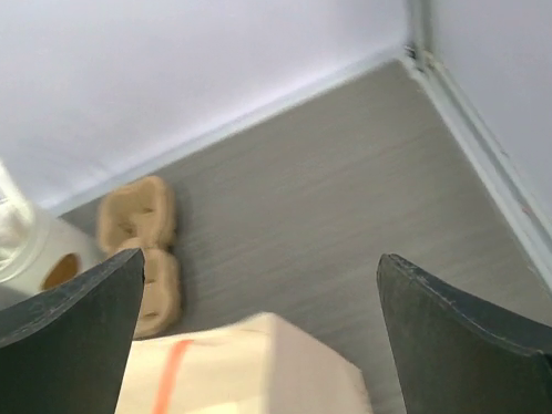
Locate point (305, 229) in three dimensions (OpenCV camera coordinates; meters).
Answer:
(0.036, 0.028, 0.543)

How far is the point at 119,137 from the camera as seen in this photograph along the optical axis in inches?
26.01

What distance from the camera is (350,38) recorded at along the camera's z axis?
61.9 cm

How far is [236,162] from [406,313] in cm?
52.9

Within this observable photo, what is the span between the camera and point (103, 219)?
58.4 centimetres

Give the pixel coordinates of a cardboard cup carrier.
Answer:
(142, 245)

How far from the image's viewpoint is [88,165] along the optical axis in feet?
2.258

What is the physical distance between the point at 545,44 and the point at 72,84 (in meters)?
0.536

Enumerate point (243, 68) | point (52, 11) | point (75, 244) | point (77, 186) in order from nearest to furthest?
1. point (52, 11)
2. point (75, 244)
3. point (243, 68)
4. point (77, 186)

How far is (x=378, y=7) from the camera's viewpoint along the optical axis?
1.934 feet

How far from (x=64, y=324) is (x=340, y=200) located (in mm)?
473

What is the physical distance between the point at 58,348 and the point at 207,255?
0.489 meters

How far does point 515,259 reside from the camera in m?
0.448

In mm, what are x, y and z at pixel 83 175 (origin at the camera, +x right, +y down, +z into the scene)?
(-315, -52, 703)

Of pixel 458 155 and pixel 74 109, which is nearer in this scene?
pixel 458 155

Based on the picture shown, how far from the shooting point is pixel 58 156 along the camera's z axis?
65.9cm

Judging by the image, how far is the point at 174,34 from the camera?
551 mm

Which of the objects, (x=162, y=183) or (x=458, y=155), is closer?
(x=458, y=155)
